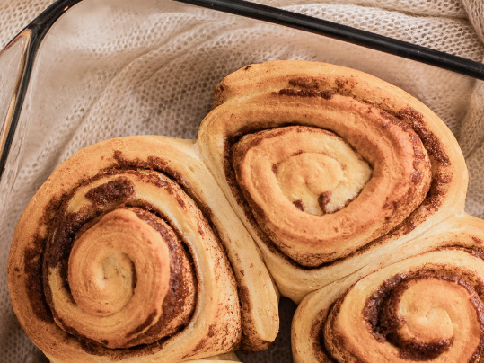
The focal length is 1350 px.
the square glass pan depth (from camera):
19 inches.
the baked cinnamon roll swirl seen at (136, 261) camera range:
17 inches.
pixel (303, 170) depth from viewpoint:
17 inches.
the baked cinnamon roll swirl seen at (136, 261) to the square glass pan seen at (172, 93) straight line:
3 inches.
